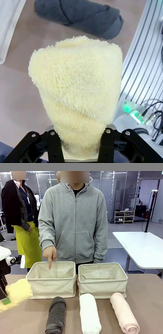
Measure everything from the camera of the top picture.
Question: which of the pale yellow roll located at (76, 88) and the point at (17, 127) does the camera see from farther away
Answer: the point at (17, 127)

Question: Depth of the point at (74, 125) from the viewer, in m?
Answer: 0.097 meters

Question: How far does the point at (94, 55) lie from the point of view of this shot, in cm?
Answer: 7.5 centimeters

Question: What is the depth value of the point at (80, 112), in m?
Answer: 0.090 meters

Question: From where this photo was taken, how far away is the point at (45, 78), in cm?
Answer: 8.0 centimeters

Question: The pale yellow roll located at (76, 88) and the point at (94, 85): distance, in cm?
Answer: 1.2 centimeters

